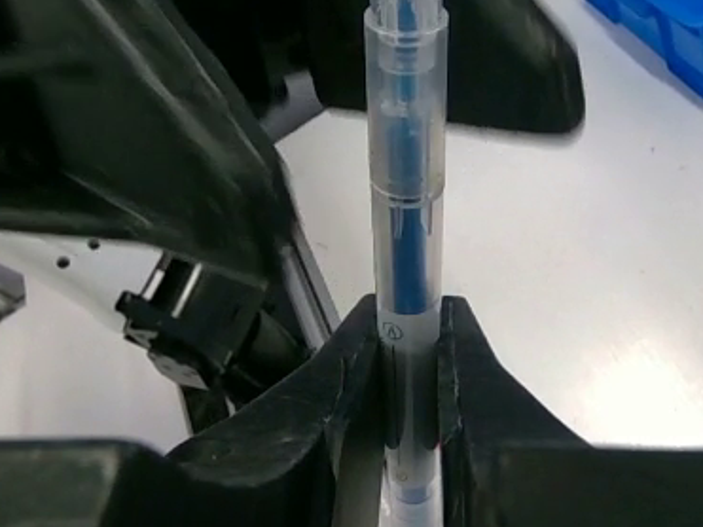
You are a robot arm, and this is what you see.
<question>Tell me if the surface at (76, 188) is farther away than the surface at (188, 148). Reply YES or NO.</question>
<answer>YES</answer>
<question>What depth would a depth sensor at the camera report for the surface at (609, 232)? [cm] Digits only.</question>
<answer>50.3</answer>
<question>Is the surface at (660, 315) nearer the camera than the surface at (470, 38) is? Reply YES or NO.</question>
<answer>NO</answer>
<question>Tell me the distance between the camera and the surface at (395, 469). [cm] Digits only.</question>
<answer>13.7</answer>
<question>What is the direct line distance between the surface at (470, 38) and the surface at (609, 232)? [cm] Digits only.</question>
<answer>43.0</answer>
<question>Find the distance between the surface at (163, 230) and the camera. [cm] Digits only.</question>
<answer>10.4</answer>
